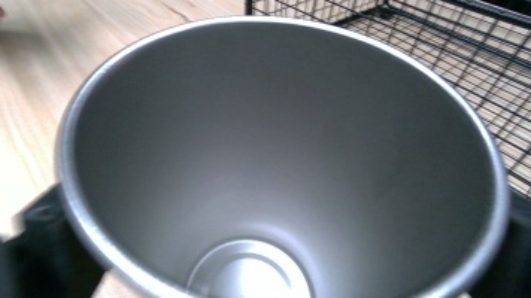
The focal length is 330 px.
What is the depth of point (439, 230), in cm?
6.6
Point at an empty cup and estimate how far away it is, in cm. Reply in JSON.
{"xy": [279, 161], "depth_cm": 11.2}
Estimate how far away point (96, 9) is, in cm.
35.0
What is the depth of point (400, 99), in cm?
8.2
